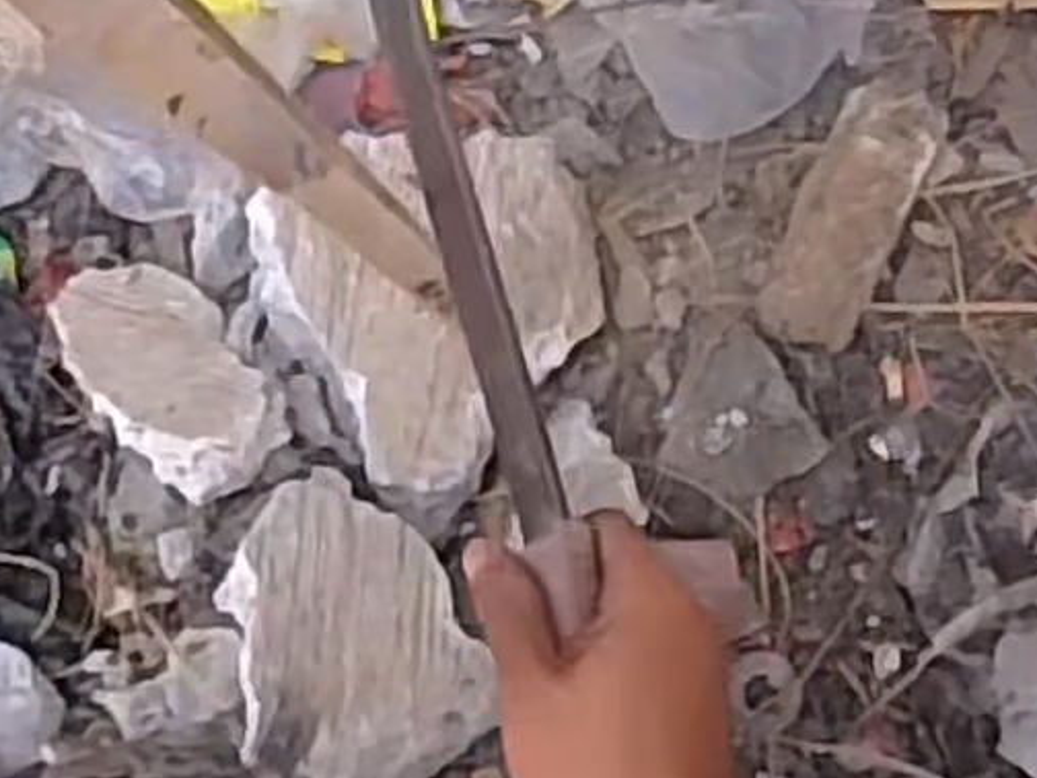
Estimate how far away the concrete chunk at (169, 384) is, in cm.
87.9
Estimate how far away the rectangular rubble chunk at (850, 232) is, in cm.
91.5
